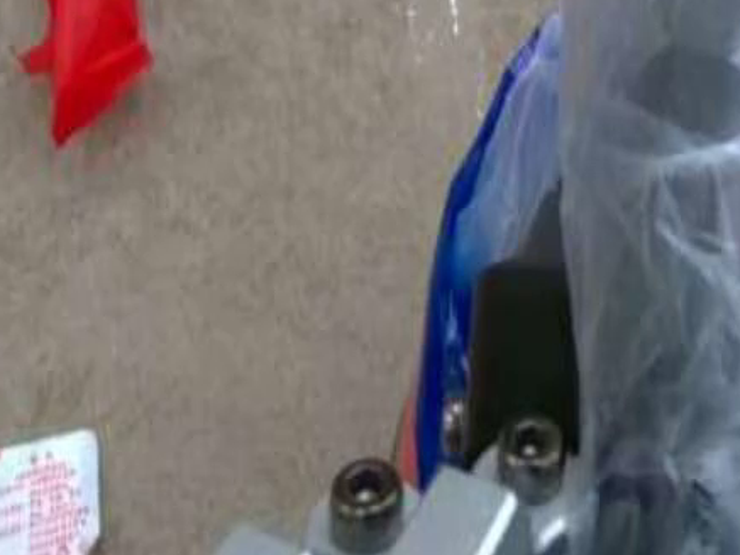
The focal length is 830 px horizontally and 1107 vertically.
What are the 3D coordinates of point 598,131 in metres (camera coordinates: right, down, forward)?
(0.027, -0.013, 0.095)

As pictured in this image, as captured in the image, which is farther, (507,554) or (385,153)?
(385,153)

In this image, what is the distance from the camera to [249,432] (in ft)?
1.330

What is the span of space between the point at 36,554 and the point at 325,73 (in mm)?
218

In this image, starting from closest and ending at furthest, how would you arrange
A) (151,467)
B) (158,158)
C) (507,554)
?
(507,554), (151,467), (158,158)

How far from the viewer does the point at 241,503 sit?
0.396 metres

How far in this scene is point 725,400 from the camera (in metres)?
0.086

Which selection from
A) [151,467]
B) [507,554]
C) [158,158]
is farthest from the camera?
[158,158]

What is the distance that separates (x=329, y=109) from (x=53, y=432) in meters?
0.174

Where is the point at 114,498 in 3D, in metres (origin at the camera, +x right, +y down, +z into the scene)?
(-0.110, 0.074, 0.398)

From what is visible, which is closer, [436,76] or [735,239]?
[735,239]

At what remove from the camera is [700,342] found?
8.6cm

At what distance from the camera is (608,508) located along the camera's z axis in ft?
0.290

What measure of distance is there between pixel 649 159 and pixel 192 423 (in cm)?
34.2

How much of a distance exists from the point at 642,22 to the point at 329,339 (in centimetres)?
33.1

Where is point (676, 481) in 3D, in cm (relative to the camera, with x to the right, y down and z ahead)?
(3.3, 1.6, 8.4)

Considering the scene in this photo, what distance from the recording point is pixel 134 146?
0.443 meters

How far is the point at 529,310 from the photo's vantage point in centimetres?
11.5

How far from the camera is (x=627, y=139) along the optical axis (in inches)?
3.59

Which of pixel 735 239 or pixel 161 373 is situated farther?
pixel 161 373

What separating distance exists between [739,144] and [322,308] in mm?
338

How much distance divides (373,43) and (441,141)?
0.187ft

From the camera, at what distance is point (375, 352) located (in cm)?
41.5
